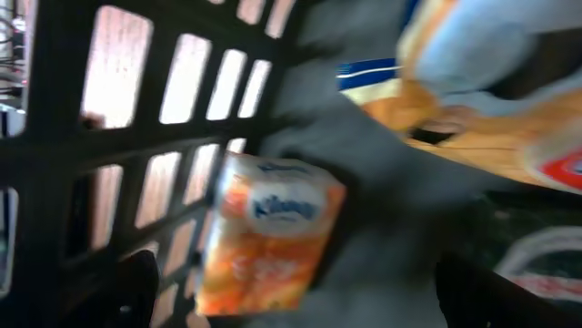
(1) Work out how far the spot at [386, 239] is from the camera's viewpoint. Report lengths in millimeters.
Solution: 151 millimeters or so.
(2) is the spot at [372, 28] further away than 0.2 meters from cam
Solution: Nope
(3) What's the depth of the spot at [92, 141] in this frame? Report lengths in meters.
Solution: About 0.062 meters.
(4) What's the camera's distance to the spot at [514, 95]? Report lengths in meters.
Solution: Looks like 0.073 meters.
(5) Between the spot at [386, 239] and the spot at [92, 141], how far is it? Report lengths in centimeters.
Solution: About 13.4 centimeters, straight-line.
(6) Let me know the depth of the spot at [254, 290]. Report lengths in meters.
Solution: The camera is 0.135 meters from the spot at [254, 290].
